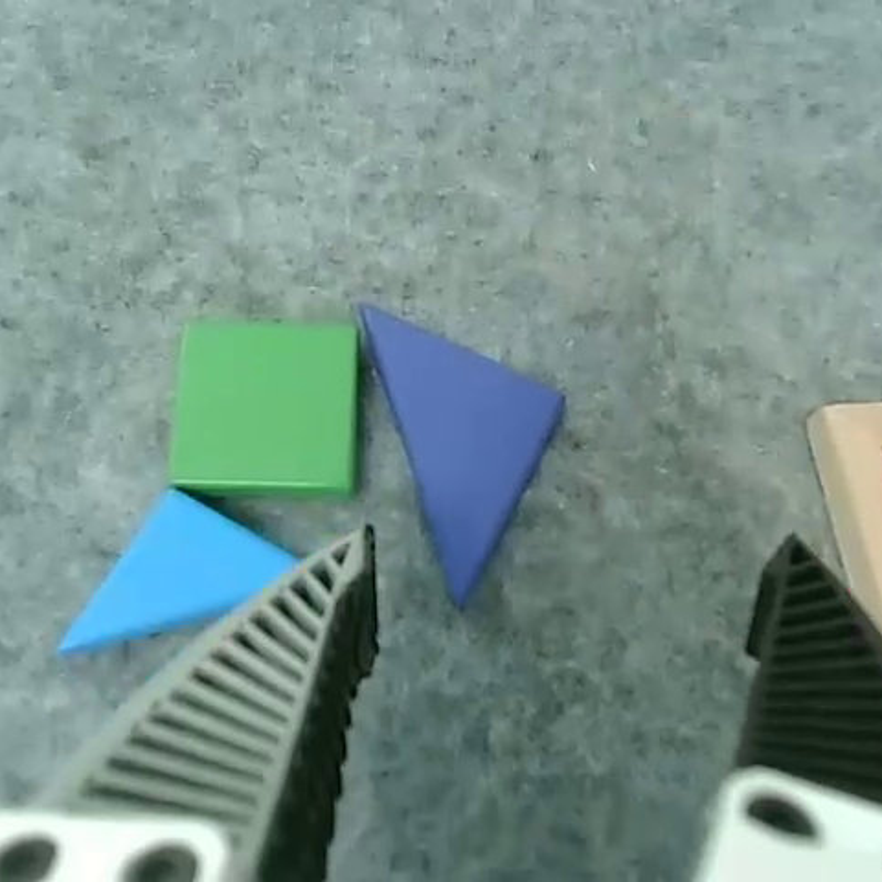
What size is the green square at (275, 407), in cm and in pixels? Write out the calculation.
Real size ≈ 3.4 cm
Endpoints: (174, 405), (354, 409)
Size in pixels = √((354 − 174)² + (409 − 405)²) = 180 px
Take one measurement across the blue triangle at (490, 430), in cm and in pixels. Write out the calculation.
Real size ≈ 3.3 cm
Endpoints: (409, 457), (562, 407)
Size in pixels = √((562 − 409)² + (457 − 407)²) = 161 px
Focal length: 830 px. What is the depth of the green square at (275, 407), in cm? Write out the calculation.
Distance = focal length × real size ÷ size in pixels = 830 × 3.4 ÷ 180 = 15.7 cm
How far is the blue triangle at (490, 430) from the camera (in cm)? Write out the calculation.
Distance = focal length × real size ÷ size in pixels = 830 × 3.3 ÷ 161 = 17.0 cm
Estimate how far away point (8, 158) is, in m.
0.190
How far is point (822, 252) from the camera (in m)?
0.205
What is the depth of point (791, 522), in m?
0.174
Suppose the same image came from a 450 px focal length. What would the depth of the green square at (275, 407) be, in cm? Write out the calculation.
Distance = focal length × real size ÷ size in pixels = 450 × 3.4 ÷ 180 = 8.5 cm
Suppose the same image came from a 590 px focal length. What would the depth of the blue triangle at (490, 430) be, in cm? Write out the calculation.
Distance = focal length × real size ÷ size in pixels = 590 × 3.3 ÷ 161 = 12.1 cm
